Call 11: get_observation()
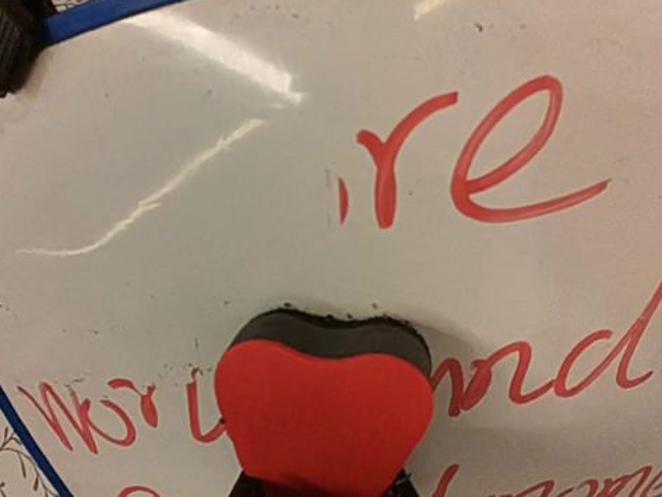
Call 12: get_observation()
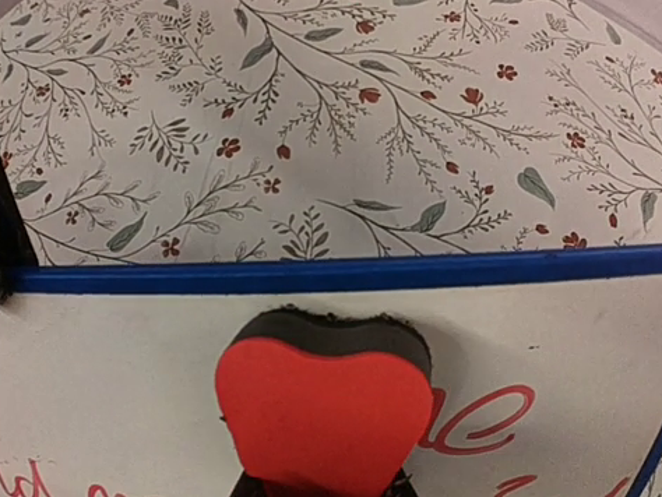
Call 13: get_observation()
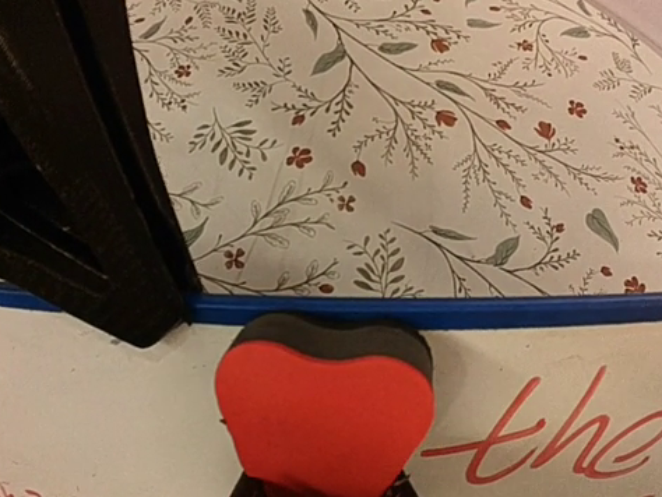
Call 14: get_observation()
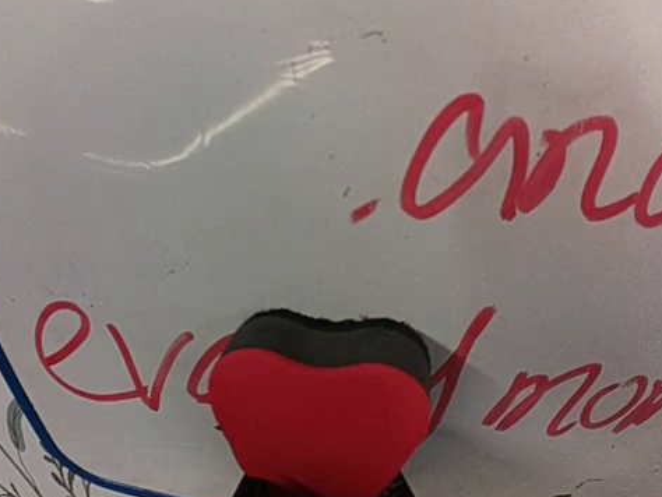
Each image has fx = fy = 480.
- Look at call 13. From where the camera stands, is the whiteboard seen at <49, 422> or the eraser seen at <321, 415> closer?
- The eraser.
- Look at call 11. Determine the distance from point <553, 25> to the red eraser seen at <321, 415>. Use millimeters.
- Around 77 mm.
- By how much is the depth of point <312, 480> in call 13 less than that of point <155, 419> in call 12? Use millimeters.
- 32 mm.
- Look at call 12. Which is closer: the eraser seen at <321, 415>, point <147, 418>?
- The eraser seen at <321, 415>.
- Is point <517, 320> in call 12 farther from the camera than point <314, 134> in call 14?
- Yes.
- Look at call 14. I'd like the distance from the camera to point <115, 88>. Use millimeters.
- Around 71 mm.
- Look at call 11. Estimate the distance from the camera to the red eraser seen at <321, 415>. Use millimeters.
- Around 78 mm.
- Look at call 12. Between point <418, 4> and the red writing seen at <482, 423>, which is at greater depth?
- Point <418, 4>.
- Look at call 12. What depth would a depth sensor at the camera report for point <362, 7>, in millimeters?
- Around 362 mm.
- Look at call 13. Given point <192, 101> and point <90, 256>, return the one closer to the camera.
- Point <90, 256>.
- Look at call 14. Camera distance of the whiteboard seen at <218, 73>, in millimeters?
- Around 69 mm.
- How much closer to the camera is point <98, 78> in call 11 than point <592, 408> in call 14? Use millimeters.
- 23 mm.
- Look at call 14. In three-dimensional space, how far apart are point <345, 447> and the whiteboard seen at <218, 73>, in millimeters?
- Around 65 mm.
